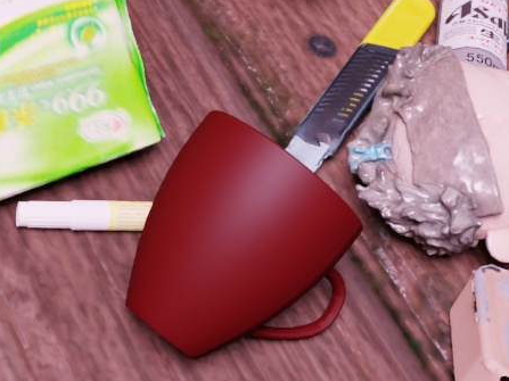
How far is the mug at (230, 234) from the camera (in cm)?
46.3
